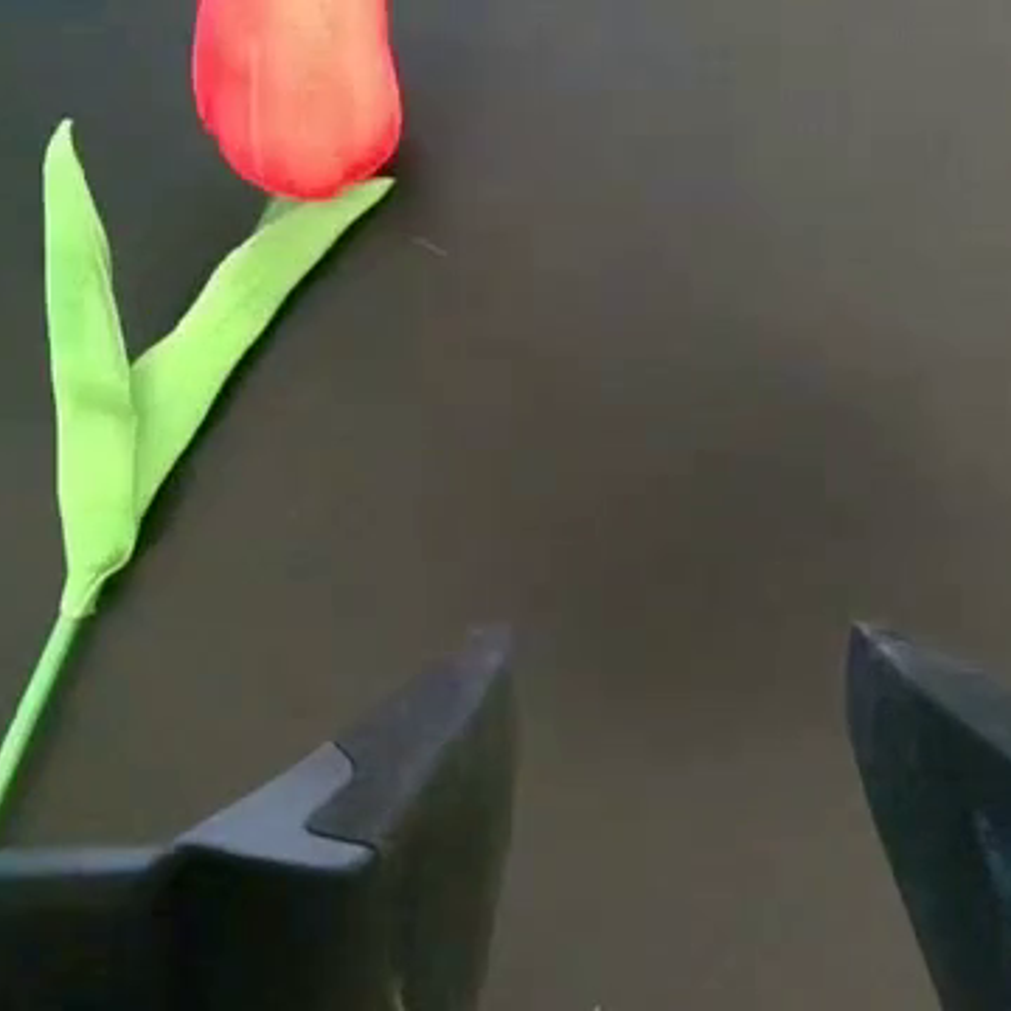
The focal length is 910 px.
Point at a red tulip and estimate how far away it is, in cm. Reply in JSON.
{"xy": [299, 94], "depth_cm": 15.9}
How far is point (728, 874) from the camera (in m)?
0.19
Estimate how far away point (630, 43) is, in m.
0.18
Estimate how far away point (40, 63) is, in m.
0.20
